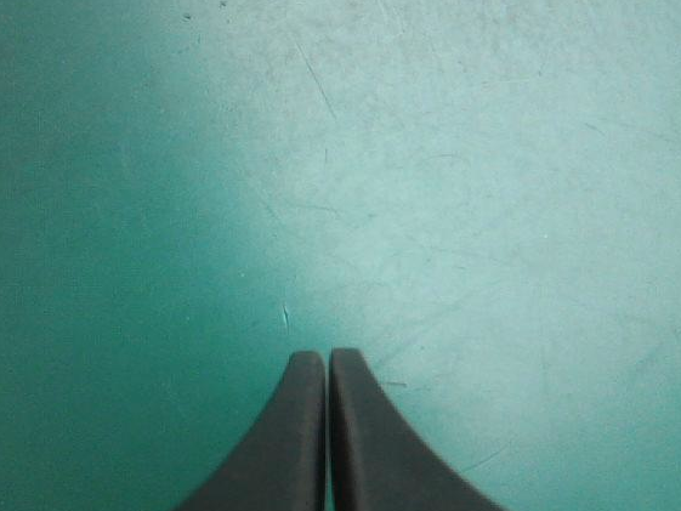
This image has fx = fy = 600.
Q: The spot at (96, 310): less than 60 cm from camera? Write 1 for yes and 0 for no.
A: 1
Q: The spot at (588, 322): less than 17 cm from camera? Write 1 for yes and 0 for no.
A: 0
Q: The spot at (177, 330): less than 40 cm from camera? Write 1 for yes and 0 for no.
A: 1
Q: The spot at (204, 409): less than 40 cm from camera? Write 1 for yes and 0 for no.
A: 1
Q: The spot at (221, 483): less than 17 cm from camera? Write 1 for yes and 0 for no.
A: 1
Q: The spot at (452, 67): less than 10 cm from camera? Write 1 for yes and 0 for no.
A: 0
